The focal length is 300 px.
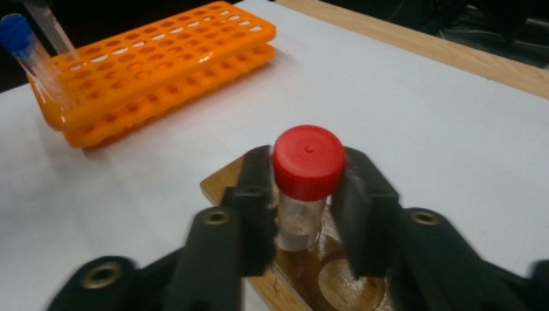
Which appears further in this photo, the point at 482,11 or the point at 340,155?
the point at 482,11

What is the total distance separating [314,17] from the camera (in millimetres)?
497

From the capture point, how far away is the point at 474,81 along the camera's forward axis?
31.6 cm

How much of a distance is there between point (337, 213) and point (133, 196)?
0.205 meters

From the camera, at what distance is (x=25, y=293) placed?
19.3 centimetres

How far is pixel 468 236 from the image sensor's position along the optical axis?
200 mm

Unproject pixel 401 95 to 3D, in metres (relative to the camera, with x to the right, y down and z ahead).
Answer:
(0.132, -0.063, 0.309)

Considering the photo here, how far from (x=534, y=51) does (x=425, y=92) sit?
170.9 cm

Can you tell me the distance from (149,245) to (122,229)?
28 millimetres

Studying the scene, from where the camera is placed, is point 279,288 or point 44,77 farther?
point 44,77

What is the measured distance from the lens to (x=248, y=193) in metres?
0.072

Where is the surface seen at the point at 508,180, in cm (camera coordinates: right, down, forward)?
(18.0, 1.9, 22.8)

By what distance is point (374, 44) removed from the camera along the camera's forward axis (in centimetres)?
38.5

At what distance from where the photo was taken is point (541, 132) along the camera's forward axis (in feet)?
0.851

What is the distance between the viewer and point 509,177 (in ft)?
0.754

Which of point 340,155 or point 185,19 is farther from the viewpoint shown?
point 185,19

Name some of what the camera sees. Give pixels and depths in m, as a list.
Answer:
- blue-capped tube (14, 28): 0.204 m
